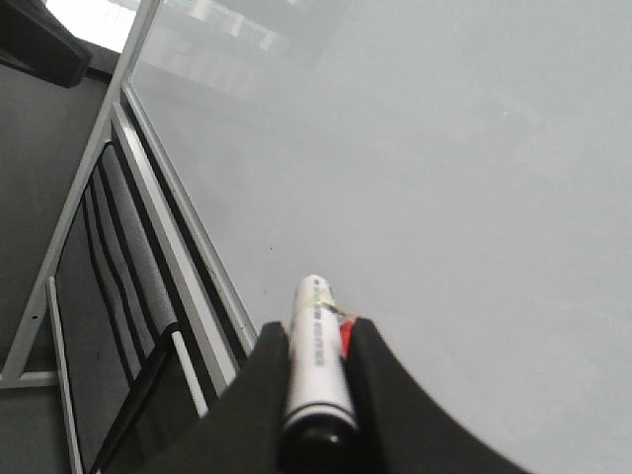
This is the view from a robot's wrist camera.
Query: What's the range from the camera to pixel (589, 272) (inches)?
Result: 9.0
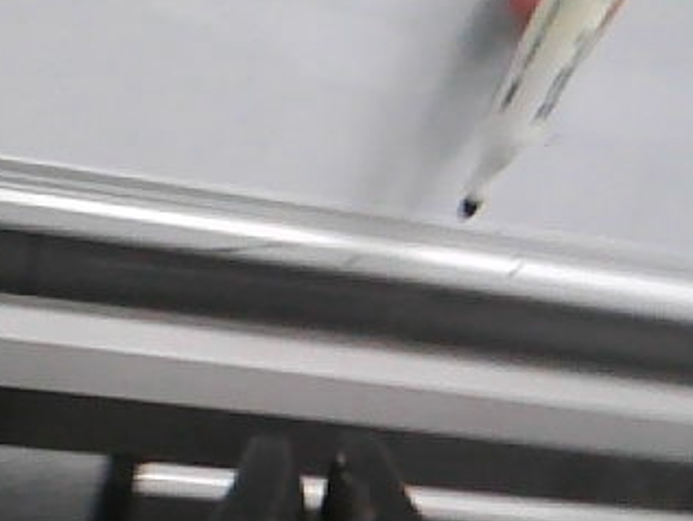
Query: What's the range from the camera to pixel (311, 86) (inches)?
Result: 10.8
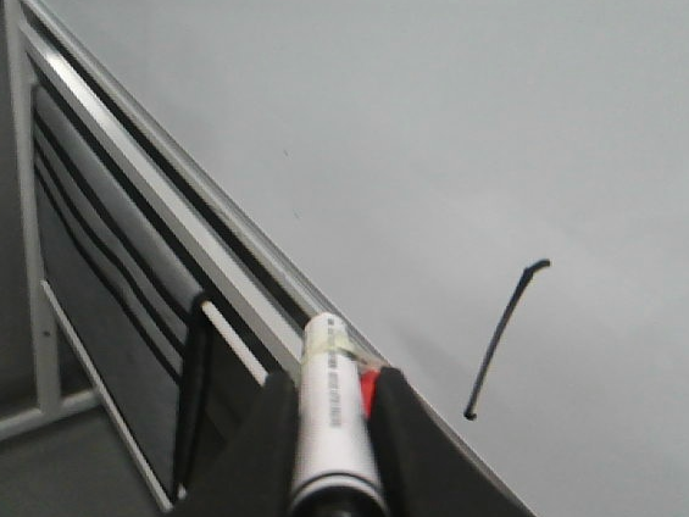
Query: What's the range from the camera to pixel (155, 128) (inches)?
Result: 18.9
